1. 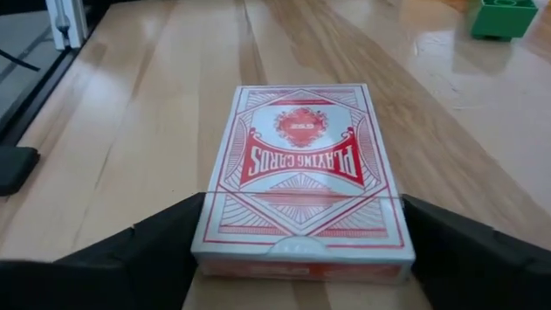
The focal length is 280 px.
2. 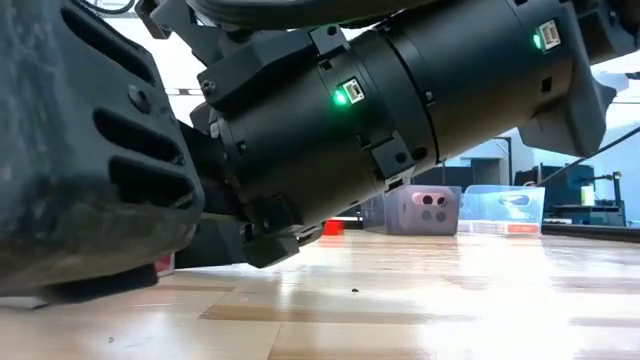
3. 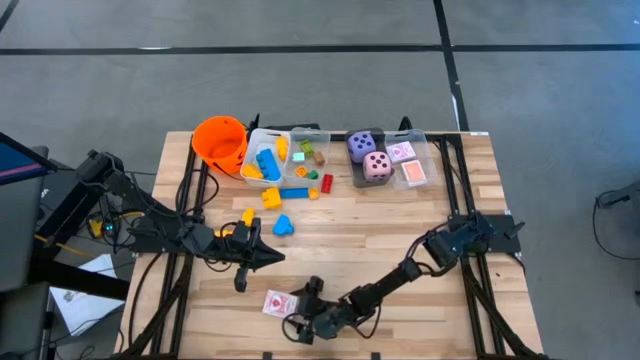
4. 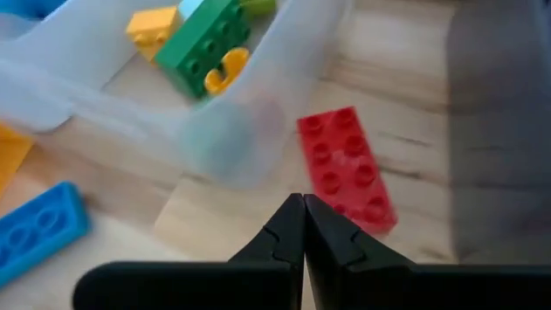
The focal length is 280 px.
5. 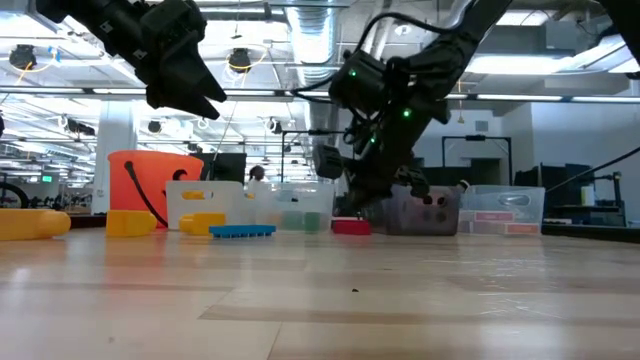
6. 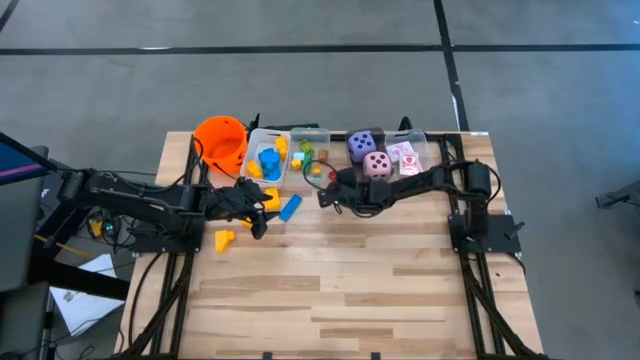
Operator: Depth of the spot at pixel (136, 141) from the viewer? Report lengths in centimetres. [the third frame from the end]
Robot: About 18.8 centimetres.
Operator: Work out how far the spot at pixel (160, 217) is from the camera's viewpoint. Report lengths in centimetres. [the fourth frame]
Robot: About 16.1 centimetres.
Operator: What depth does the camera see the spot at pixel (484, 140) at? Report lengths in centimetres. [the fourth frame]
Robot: About 15.0 centimetres.
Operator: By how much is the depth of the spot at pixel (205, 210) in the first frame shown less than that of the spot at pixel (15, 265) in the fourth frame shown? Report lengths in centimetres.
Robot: 5.4 centimetres.
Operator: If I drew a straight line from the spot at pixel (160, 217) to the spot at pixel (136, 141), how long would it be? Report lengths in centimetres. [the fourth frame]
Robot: About 5.8 centimetres.
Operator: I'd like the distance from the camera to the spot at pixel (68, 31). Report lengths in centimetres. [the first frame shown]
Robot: About 22.4 centimetres.
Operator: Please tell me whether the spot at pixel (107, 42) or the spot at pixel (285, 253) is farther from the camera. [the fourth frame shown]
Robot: The spot at pixel (107, 42).
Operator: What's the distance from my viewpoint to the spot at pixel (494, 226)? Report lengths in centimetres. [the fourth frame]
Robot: About 12.9 centimetres.
